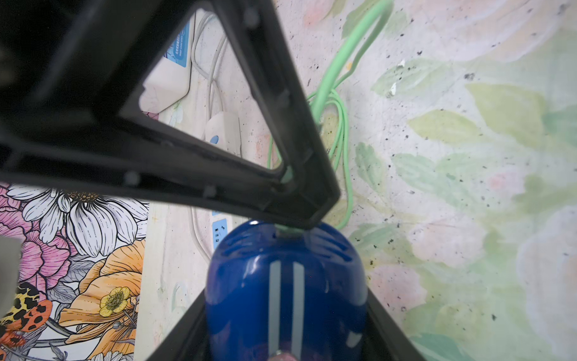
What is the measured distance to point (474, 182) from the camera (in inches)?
5.69

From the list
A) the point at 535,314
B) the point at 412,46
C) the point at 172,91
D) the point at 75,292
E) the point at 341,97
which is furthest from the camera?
the point at 75,292

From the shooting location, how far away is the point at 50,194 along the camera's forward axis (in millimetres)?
439

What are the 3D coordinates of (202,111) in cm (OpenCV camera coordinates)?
(-16.4, -12.4, 40.4)

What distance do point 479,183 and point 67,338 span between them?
752 millimetres

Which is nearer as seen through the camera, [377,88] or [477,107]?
[477,107]

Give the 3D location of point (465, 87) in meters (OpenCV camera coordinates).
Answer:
(0.126, -0.062, 0.150)

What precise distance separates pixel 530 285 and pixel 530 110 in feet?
0.320

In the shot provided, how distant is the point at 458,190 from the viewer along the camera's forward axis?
0.149m

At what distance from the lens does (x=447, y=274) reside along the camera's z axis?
5.94 inches

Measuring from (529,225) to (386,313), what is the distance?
4.99 inches

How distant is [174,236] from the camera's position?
44.7 cm

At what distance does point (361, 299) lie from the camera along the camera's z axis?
68 millimetres

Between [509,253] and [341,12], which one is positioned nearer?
[509,253]

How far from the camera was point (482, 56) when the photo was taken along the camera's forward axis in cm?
14.6

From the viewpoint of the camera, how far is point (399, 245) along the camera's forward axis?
0.171 metres

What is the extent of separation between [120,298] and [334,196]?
0.694 metres

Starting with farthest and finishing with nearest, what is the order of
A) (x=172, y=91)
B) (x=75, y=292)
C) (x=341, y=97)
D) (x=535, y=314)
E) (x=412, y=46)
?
(x=75, y=292) → (x=172, y=91) → (x=341, y=97) → (x=412, y=46) → (x=535, y=314)

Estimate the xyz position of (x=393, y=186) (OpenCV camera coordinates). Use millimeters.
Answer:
(87, 4, 177)

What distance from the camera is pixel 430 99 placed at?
0.538ft

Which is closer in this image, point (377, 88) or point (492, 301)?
point (492, 301)

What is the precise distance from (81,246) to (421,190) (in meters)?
0.658

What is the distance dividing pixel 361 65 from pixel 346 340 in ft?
0.686
